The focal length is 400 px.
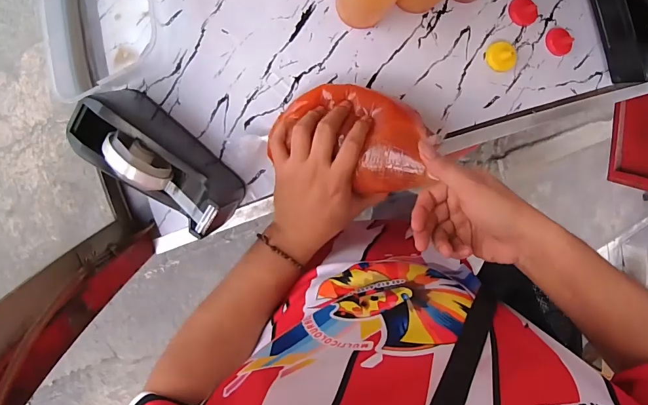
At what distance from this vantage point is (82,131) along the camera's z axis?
35.2 cm

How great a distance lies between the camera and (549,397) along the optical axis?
0.208 meters

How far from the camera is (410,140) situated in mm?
384

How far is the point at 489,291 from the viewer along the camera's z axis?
39.3 centimetres

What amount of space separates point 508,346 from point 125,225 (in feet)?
1.420

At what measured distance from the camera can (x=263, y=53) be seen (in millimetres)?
441

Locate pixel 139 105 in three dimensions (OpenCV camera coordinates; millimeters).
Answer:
(-227, -113, 439)

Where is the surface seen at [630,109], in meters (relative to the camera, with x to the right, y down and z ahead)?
(1.149, -0.366, 1.177)

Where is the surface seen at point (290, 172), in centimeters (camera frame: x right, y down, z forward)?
(-3.5, -3.0, 41.7)

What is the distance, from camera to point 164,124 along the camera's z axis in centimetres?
43.9

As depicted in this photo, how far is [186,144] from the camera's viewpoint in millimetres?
442

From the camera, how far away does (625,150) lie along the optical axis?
1219 millimetres

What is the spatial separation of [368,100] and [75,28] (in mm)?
400

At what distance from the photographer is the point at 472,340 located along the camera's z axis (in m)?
0.298
